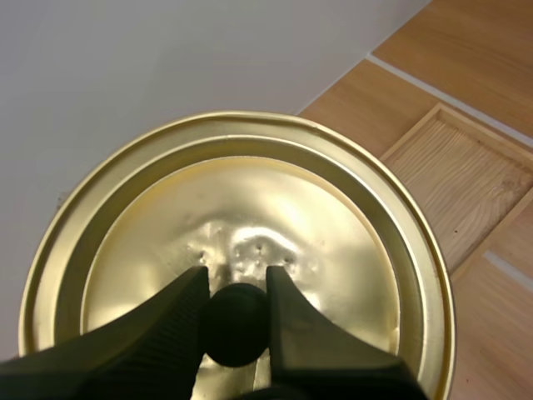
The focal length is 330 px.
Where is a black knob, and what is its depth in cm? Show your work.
Position in the image: (235, 320)
Edges: (234, 284), (234, 367)
Apparent span = 367 - 284 = 83 px
Actual span: about 2.8 cm
Distance from the camera = focal length * actual span / apparent span = 330 * 2.8 / 83 = 11.1 cm
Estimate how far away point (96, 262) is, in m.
0.15
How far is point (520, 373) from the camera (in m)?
0.31
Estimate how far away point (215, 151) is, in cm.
15.2
